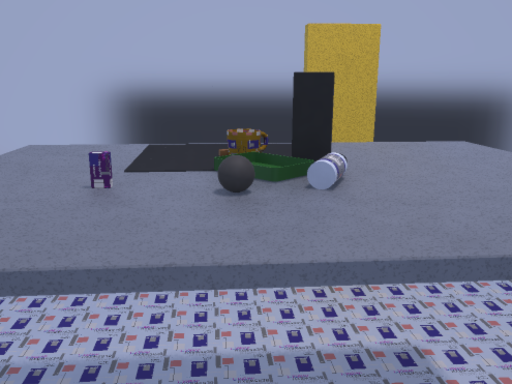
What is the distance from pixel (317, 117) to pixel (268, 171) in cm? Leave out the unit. 17.3
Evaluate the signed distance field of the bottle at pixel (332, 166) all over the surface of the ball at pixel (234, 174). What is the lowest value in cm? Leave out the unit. 8.6
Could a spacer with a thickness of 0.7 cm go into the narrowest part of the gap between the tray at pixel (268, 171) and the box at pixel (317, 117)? Yes
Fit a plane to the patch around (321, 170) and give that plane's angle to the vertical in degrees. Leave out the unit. 0
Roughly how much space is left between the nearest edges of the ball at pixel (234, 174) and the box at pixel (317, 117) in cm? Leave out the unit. 19.7
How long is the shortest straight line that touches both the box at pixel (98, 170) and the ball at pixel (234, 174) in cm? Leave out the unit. 17.4
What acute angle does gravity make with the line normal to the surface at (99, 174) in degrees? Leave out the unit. 90
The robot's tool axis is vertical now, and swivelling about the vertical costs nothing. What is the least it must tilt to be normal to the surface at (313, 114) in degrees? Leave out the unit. 90
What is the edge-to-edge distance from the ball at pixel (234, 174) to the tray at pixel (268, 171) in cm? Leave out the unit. 6.1
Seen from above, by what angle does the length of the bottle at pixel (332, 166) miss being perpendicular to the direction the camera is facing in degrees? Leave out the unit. 69
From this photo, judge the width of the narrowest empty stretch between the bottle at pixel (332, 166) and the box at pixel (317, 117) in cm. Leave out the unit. 3.3
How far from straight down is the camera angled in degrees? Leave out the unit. 77
